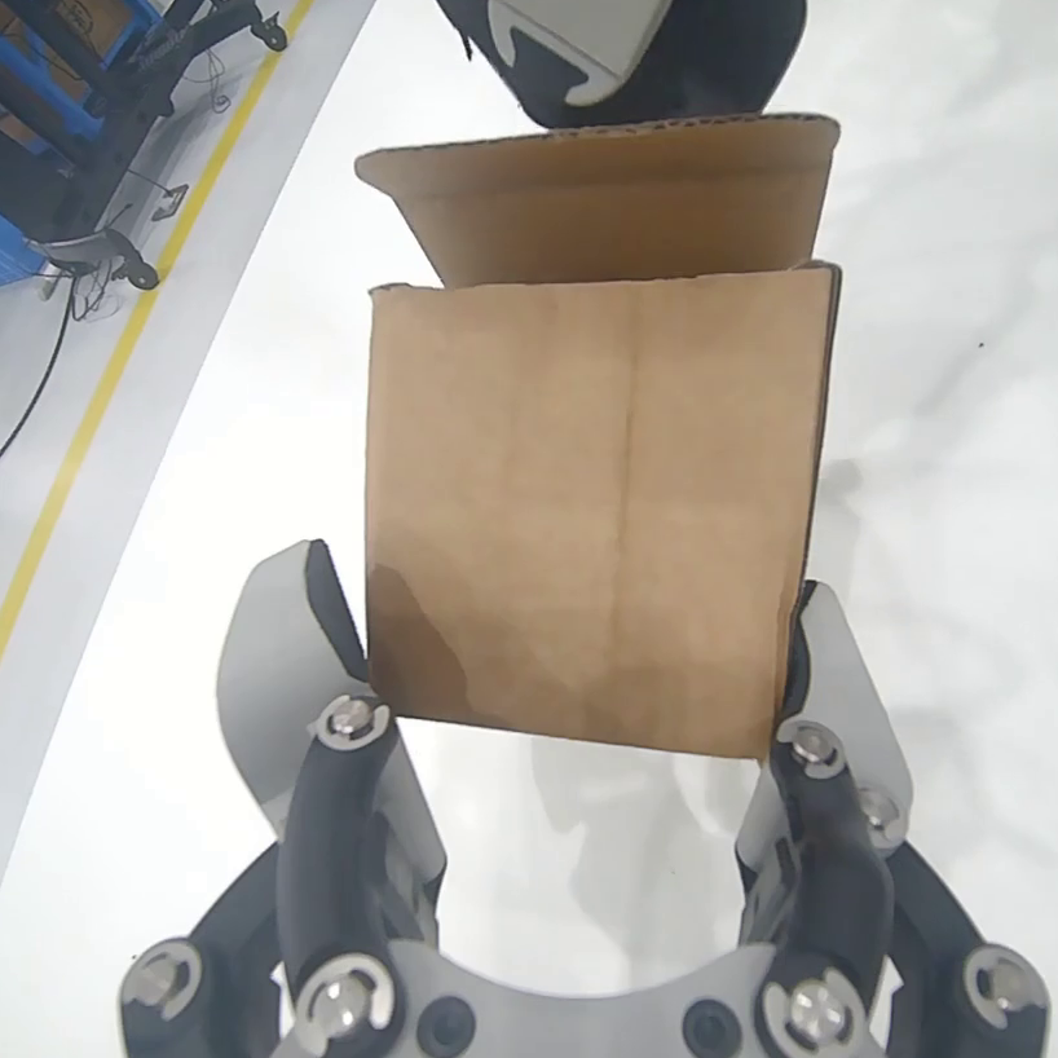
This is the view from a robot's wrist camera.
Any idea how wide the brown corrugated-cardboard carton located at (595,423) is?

0.08 meters

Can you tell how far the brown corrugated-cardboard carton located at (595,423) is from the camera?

0.11 meters

